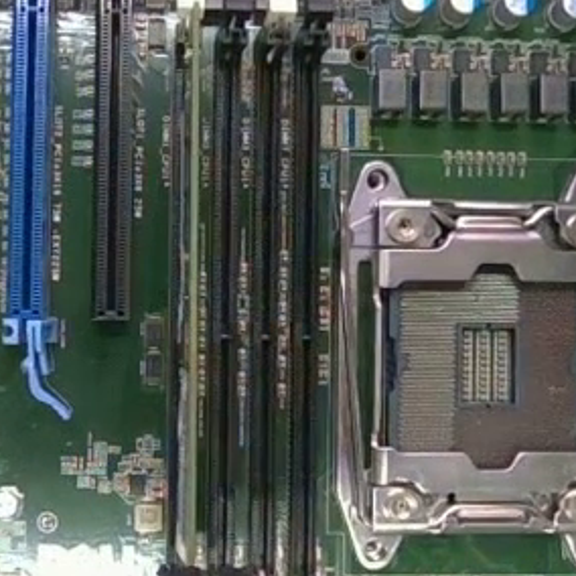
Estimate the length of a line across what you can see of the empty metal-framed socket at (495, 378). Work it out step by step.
True size ≈ 8.3 cm
Opposite edges: (495, 203), (495, 532)
Apparent size = 532 - 203 = 329 px
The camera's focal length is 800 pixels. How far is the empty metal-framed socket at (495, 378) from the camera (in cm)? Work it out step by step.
Distance from the camera = focal length × true size / apparent size = 800 × 8.3 / 329 = 20.2 cm
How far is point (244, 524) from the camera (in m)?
0.20
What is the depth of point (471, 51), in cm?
20.7
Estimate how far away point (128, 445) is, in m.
0.20
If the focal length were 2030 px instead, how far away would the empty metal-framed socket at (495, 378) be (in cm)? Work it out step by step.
Distance from the camera = focal length × true size / apparent size = 2030 × 8.3 / 329 = 51.2 cm
